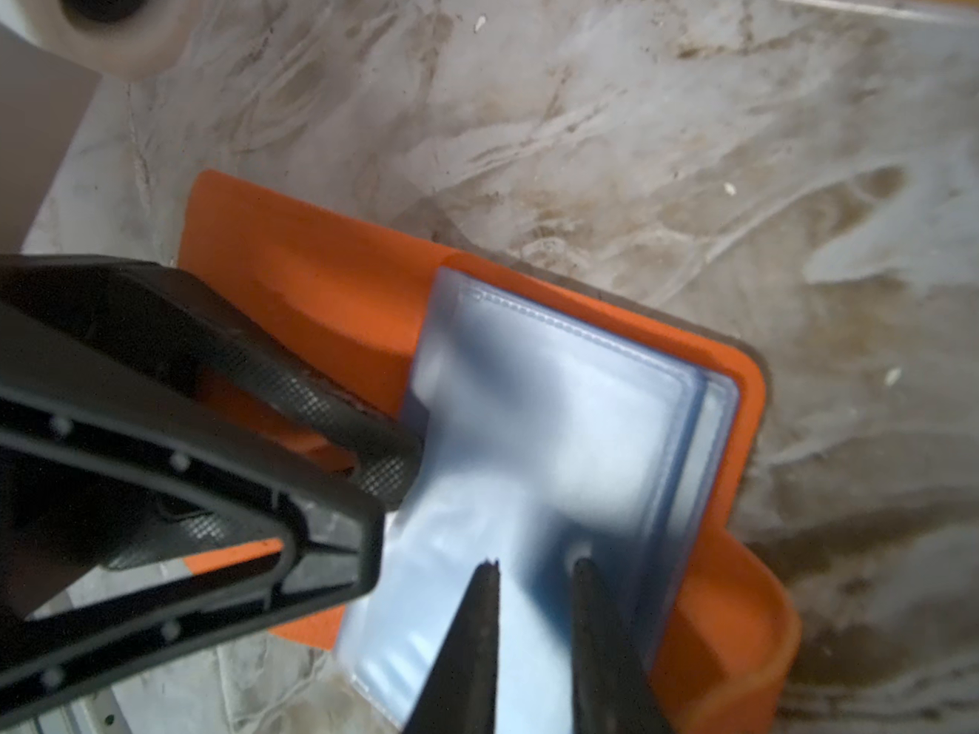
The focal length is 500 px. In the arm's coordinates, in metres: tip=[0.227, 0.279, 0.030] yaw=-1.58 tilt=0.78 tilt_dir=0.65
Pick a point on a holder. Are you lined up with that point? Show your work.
Holder: at (336, 295)
Going straight down, the gripper lands at: (548, 577)
Gap right in the picture ~ -0.055 m
Gap up in the picture ~ 0.056 m
Picture right, in the arm's axes = (cos(yaw), sin(yaw)) = (cos(-1.58), sin(-1.58)) = (-0.009, -1.000)
Picture up, in the arm's axes = (-sin(yaw), cos(yaw)) = (1.000, -0.009)
Move = gap right * picture right + gap up * picture up = -0.055 * (-0.009, -1.000) + 0.056 * (1.000, -0.009) = (0.056, 0.054) m
Target = tip + move = (0.227, 0.279) + (0.056, 0.054) = (0.283, 0.333) m
Distance to move = sqrt(0.056**2 + 0.054**2) = 0.078 m
Lined up (within 0.02 m)? 0.078 >= 0.02, so no
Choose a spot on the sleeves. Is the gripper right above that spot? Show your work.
Sleeves: at (550, 419)
Going straight down, the gripper lands at: (548, 577)
Gap right in the picture ~ 0.001 m
Gap up in the picture ~ 0.029 m
Picture right, in the arm's axes = (cos(yaw), sin(yaw)) = (cos(-1.58), sin(-1.58)) = (-0.009, -1.000)
Picture up, in the arm's axes = (-sin(yaw), cos(yaw)) = (1.000, -0.009)
Move = gap right * picture right + gap up * picture up = 0.001 * (-0.009, -1.000) + 0.029 * (1.000, -0.009) = (0.029, -0.001) m
Target = tip + move = (0.227, 0.279) + (0.029, -0.001) = (0.256, 0.278) m
Distance to move = sqrt(0.029**2 + (-0.001)**2) = 0.029 m
Lined up (within 0.02 m)? 0.029 >= 0.02, so no
